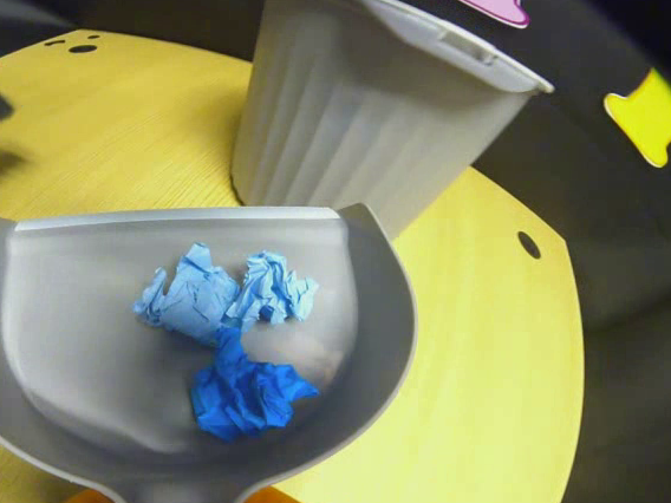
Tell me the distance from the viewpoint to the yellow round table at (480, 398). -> Estimated at 31.9 centimeters.
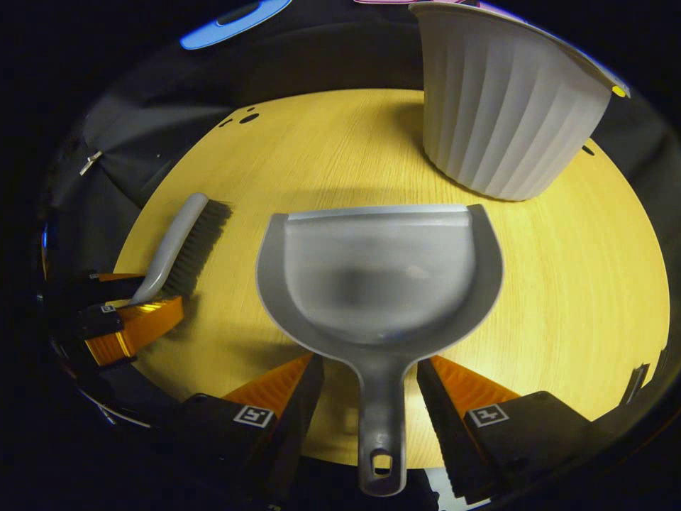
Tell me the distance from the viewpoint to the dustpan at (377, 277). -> Estimated at 16.8 centimeters.
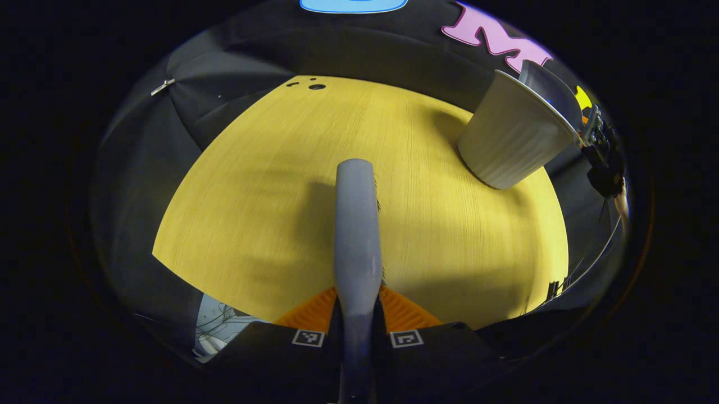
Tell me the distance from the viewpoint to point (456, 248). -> Estimated at 24.4 centimeters.
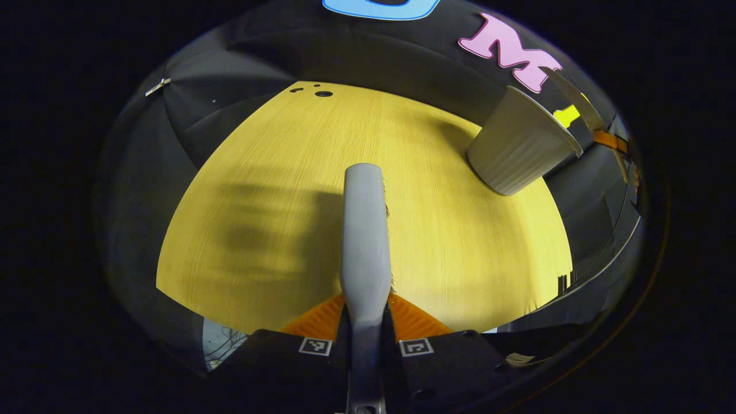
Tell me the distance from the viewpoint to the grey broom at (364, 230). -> Estimated at 13.0 centimeters.
